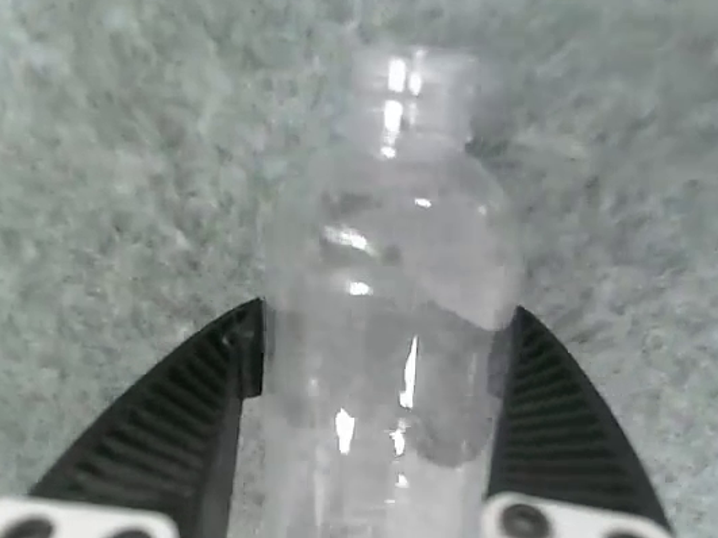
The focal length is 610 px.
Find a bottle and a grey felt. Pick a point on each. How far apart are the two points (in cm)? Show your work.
Bottle: at (394, 262), depth ≈ 12.4 cm
Grey felt: at (115, 64), depth ≈ 11.5 cm
Offset in the image plane ≈ 6.5 cm
Depth offset = 12.4 − 11.5 = 0.9 cm
Straight-line distance = √(offset in the image plane² + depth offset²) = √(6.5² + 0.9²) = 6.6 cm
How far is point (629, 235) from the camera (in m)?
0.133
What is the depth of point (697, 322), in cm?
14.2
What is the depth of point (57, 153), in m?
0.120
